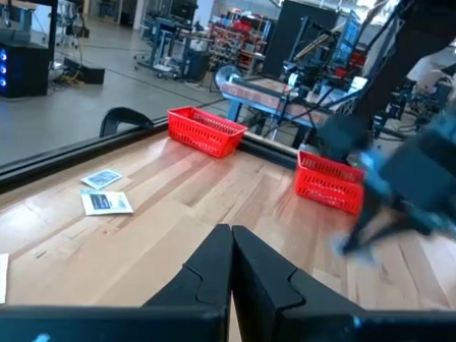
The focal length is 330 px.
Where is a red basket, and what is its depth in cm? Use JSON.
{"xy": [198, 128], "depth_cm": 66.0}
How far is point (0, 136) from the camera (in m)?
2.119
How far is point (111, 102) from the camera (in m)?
3.323
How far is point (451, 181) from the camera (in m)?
0.228
